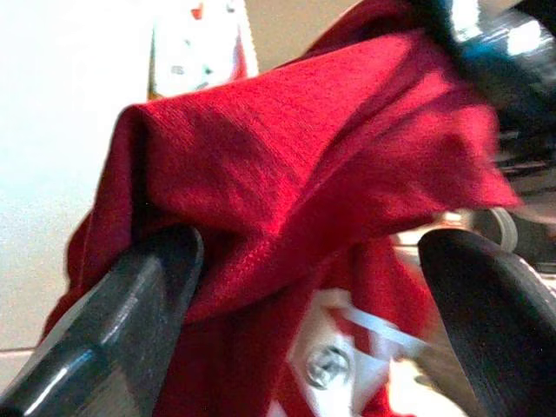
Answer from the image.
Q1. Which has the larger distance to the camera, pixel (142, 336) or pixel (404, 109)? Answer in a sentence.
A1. Between pixel (142, 336) and pixel (404, 109), the greater distance from the camera belongs to pixel (404, 109).

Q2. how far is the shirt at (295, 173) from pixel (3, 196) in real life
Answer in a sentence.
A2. The segment joining pixel (3, 196) and the shirt at (295, 173) has a length of 10.7 inches.

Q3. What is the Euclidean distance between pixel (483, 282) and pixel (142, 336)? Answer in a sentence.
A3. Pixel (142, 336) lies at a distance from pixel (483, 282) of about 2.7 inches.

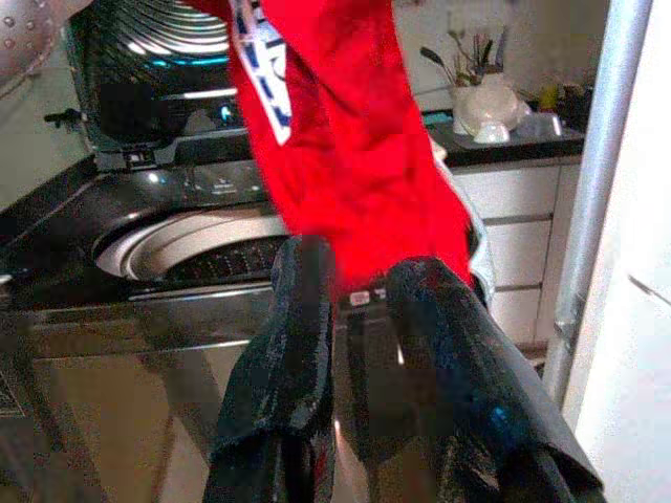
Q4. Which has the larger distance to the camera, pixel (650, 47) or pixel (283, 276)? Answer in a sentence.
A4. Between pixel (650, 47) and pixel (283, 276), the greater distance from the camera belongs to pixel (650, 47).

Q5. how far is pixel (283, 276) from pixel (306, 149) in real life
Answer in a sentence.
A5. The segment joining pixel (306, 149) and pixel (283, 276) has a length of 11.5 inches.

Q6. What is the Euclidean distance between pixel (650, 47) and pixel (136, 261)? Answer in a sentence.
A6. Pixel (136, 261) lies at a distance from pixel (650, 47) of about 32.6 inches.

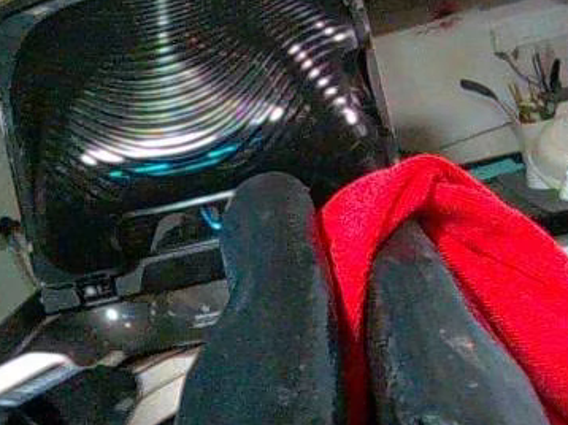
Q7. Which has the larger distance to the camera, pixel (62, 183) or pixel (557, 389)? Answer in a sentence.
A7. Between pixel (62, 183) and pixel (557, 389), the greater distance from the camera belongs to pixel (62, 183).

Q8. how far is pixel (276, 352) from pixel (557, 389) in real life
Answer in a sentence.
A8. The segment joining pixel (557, 389) and pixel (276, 352) has a length of 1.6 inches.

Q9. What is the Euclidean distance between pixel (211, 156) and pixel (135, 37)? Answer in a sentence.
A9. Pixel (135, 37) lies at a distance from pixel (211, 156) of about 7.0 inches.

